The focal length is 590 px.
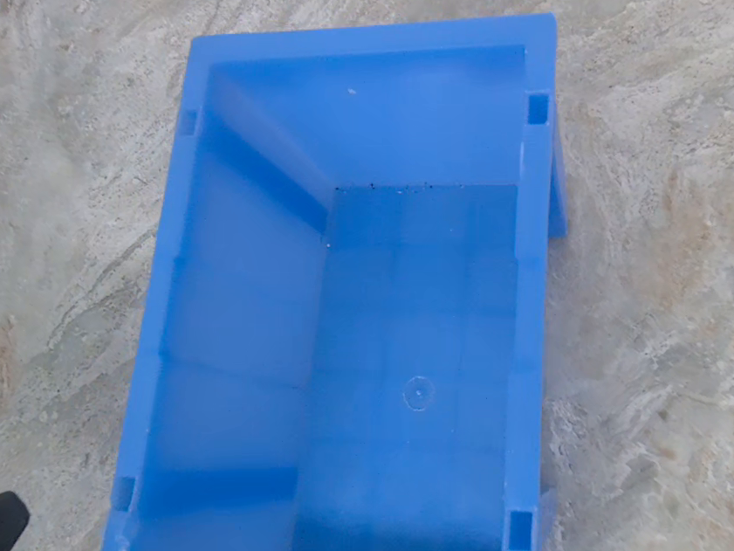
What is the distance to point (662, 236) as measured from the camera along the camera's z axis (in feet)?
0.93

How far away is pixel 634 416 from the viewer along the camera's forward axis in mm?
266

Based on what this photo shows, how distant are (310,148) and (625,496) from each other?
228mm

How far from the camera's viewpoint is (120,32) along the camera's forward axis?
0.47 meters

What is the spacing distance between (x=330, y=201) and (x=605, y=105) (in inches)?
6.53

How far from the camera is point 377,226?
13.78 inches

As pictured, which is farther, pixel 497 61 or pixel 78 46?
pixel 78 46

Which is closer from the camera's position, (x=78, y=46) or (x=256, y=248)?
(x=256, y=248)

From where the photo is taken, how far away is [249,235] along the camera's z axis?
296mm

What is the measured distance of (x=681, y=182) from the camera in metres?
0.29

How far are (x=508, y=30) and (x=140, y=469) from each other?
0.665 ft

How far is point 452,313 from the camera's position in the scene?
0.32 meters

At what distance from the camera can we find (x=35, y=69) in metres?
0.49

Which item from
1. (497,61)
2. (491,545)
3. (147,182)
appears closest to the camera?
(497,61)

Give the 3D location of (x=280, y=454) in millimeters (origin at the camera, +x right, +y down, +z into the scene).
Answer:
(-40, 86, 316)

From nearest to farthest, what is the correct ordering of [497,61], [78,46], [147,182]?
1. [497,61]
2. [147,182]
3. [78,46]

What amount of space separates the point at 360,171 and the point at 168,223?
0.11 m

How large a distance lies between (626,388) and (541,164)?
13.1cm

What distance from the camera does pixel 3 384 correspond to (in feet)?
1.40

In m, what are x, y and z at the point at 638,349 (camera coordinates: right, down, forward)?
(0.137, 0.035, 0.274)

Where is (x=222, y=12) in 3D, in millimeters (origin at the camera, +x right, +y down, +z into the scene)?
(-89, -164, 444)

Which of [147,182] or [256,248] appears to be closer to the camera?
[256,248]

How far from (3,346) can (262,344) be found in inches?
8.55
